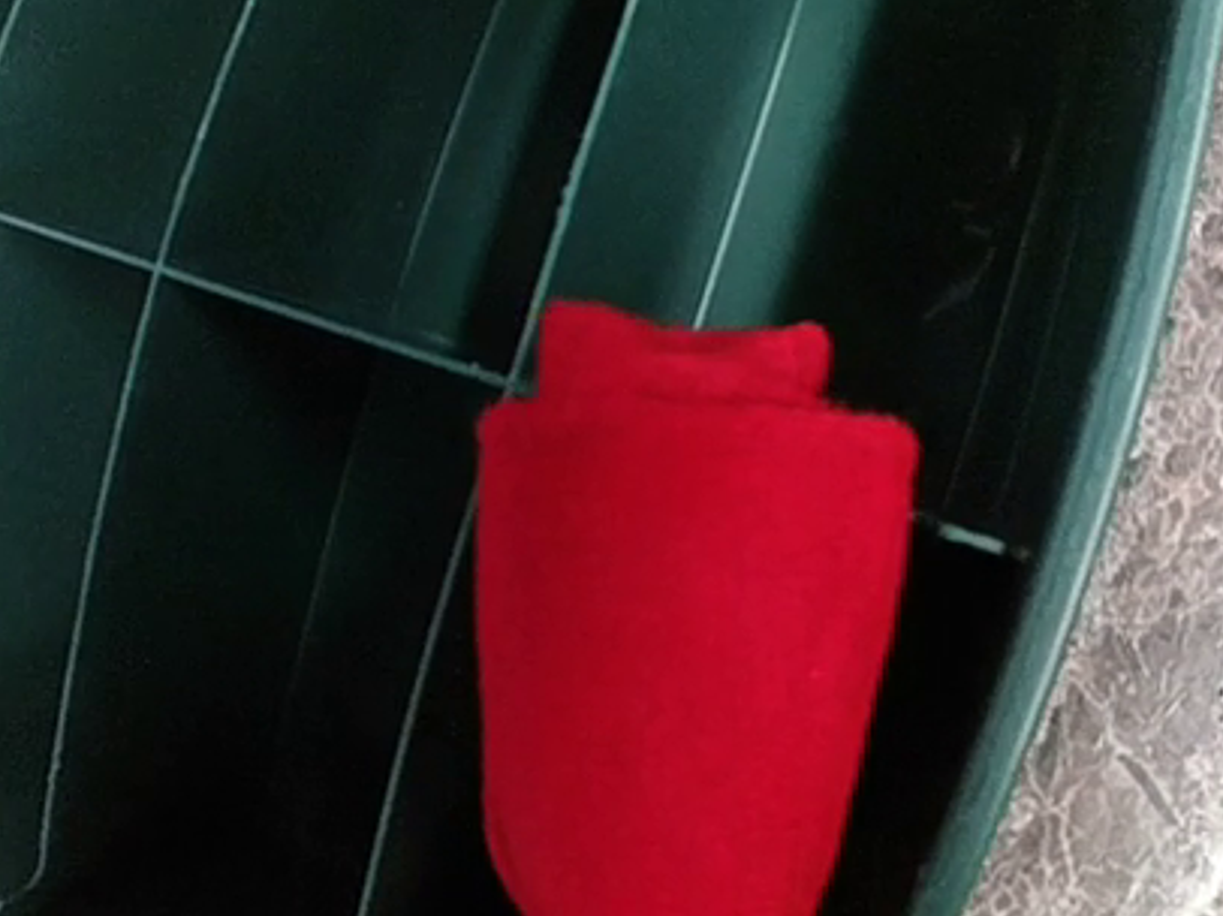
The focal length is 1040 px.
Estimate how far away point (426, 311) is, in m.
0.194
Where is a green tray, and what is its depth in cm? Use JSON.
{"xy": [387, 37], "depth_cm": 16.8}
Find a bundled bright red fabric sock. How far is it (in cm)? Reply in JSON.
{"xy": [694, 528], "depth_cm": 7.4}
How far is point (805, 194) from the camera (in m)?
0.177
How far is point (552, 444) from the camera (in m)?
0.075
